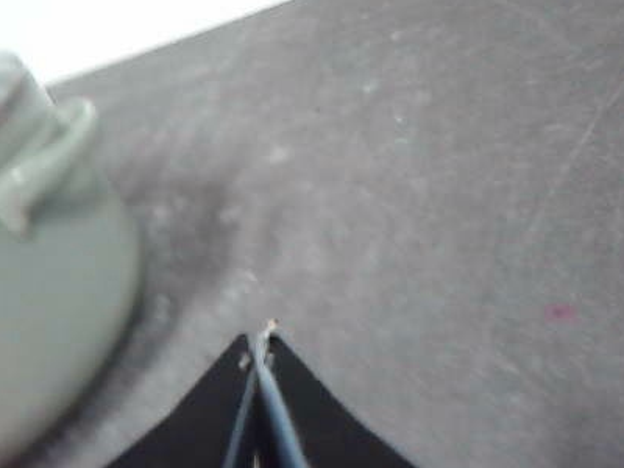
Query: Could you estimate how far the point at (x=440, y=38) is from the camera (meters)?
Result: 0.529 m
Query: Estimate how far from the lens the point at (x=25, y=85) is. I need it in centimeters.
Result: 33.0 cm
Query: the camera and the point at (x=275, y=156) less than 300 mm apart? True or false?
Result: false
